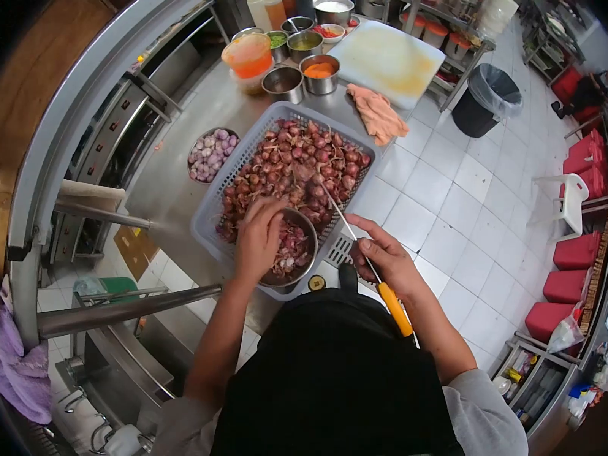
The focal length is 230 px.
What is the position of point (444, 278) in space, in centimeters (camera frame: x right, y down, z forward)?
(89.7, 31.1, 126.6)

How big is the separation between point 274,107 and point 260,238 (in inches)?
13.88

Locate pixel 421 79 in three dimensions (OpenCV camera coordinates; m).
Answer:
(0.376, -0.499, 0.580)

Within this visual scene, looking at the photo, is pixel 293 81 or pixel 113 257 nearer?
pixel 293 81

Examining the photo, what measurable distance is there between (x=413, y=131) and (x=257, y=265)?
4.909ft

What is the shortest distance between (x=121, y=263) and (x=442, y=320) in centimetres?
213.3

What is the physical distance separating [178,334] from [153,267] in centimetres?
55.5

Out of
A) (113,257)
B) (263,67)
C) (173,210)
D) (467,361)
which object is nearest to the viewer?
(467,361)

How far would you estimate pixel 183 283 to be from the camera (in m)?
1.524

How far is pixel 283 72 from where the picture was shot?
57.0 centimetres

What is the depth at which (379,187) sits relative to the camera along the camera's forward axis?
144.0 cm

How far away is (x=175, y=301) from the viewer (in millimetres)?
416

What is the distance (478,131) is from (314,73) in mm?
1390

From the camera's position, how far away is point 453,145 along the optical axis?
1.341m

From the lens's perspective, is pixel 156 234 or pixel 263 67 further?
pixel 156 234

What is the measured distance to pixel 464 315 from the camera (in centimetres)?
119.4

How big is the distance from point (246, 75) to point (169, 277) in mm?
1473

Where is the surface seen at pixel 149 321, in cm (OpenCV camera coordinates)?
(-91.7, 53.1, 106.4)

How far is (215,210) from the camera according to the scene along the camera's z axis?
554 mm

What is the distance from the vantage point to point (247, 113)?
2.217 ft

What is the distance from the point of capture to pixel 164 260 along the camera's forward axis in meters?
1.505

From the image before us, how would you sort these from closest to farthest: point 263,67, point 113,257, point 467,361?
point 467,361, point 263,67, point 113,257
